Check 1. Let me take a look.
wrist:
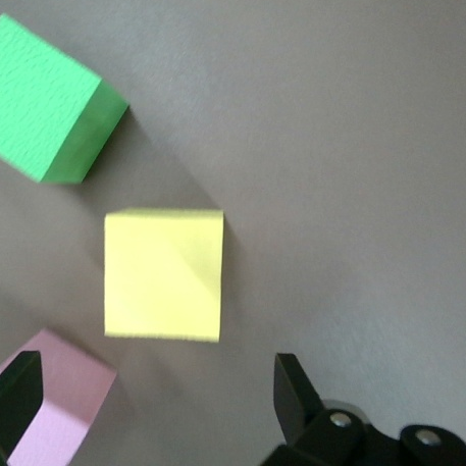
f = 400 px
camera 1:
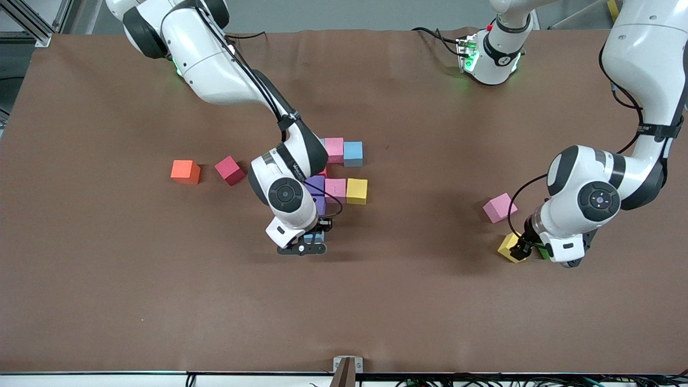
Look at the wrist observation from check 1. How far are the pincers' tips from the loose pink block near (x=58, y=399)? 0.090 metres
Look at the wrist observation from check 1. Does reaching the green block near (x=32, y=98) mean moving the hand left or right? left
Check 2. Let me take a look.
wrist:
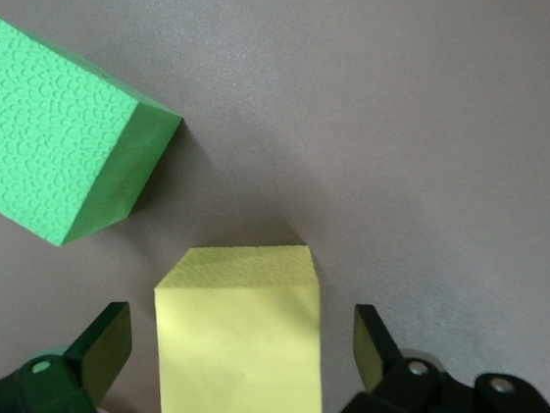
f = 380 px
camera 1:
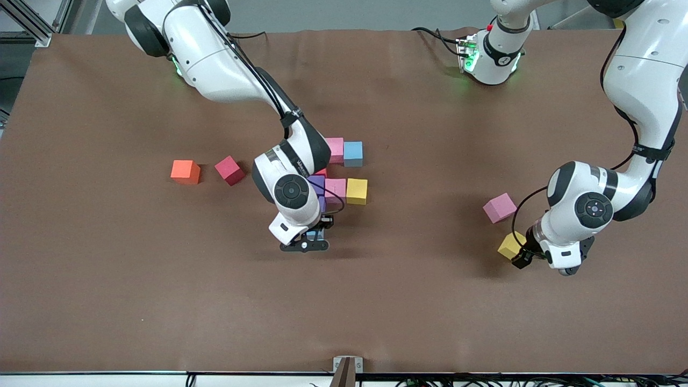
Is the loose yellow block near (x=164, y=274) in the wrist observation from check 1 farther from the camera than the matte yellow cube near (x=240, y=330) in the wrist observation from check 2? yes
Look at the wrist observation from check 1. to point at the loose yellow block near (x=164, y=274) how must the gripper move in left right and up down right by 0.001 metres, up by 0.034 metres
